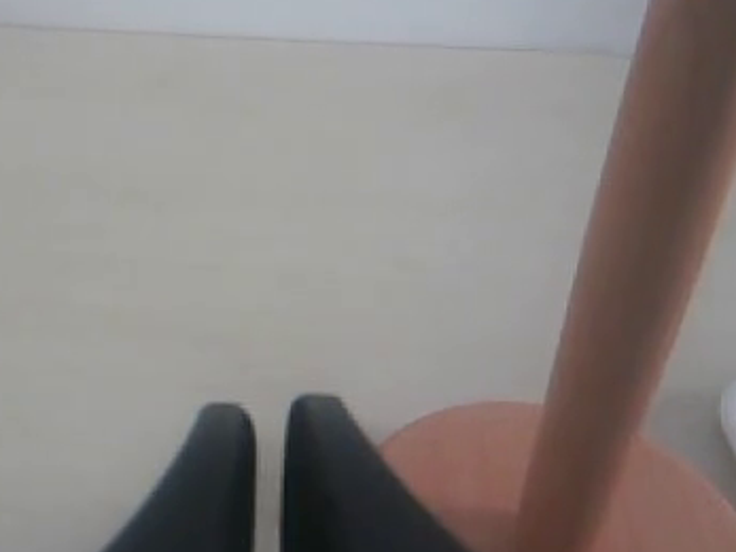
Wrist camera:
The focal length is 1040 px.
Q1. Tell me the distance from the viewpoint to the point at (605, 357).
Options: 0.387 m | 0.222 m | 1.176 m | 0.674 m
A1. 0.222 m

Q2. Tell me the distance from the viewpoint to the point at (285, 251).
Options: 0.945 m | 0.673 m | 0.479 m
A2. 0.479 m

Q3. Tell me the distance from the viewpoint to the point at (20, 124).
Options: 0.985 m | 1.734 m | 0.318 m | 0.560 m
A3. 0.560 m

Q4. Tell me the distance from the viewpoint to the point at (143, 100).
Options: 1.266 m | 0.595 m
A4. 0.595 m

